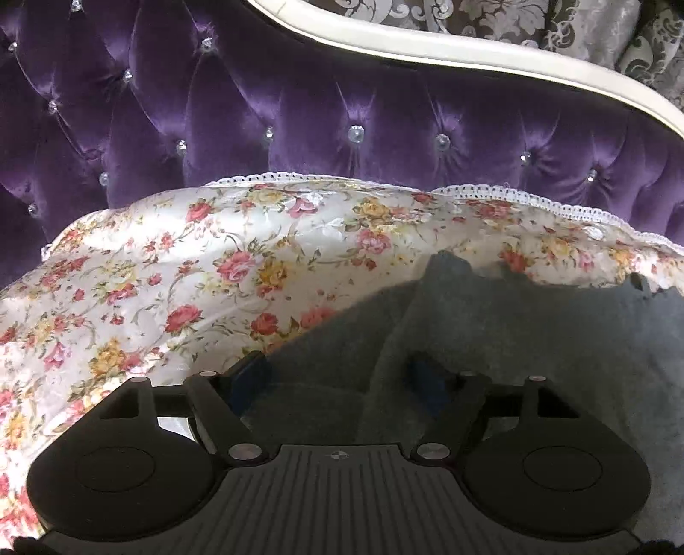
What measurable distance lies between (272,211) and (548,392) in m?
0.21

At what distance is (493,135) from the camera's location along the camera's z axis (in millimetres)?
273

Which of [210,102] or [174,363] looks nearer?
[174,363]

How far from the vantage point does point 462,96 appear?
0.857 ft

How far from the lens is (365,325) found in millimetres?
163

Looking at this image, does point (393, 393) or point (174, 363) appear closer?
point (393, 393)

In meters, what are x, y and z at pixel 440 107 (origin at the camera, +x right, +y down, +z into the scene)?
(0.103, -0.179, 0.272)

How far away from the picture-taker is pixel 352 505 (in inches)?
1.83

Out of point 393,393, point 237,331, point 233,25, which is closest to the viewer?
point 393,393

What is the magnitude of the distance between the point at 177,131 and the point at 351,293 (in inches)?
10.25

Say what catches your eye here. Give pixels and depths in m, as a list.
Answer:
- purple tufted velvet headboard [299, 106]: 0.282 m
- floral satin bedspread [171, 277]: 0.203 m

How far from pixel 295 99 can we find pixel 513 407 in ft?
1.02

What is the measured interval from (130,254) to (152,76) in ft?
0.63

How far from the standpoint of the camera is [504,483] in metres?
0.05

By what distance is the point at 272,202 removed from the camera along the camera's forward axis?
0.23 meters

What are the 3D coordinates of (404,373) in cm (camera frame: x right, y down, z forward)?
(2.8, 3.7, 12.9)

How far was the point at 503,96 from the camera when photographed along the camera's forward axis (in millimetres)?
250

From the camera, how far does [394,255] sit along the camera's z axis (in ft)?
0.69
